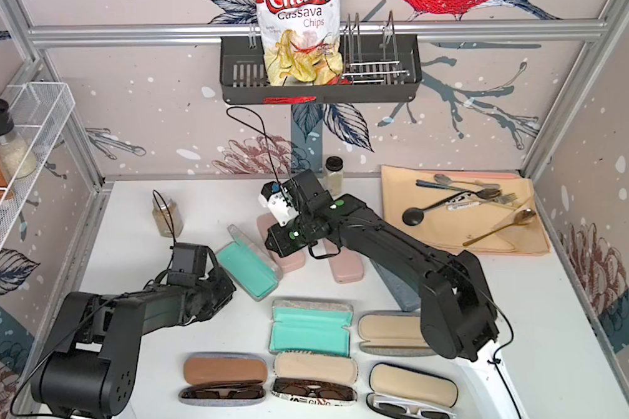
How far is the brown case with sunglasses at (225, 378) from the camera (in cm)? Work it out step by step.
Physical size ≈ 17.3 cm
Edge pixels: (181, 378), (269, 378)
Size in the image = 269 - 181 = 88 px
Focal length ≈ 450 px
Distance from the camera = focal length × physical size / size in the image = 450 × 17.3 / 88 = 88.5 cm
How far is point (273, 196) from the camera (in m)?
0.90
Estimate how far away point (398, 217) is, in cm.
113.5
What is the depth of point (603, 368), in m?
0.90
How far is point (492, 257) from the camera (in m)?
1.06
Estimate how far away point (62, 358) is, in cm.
49.8
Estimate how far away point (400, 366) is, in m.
0.86
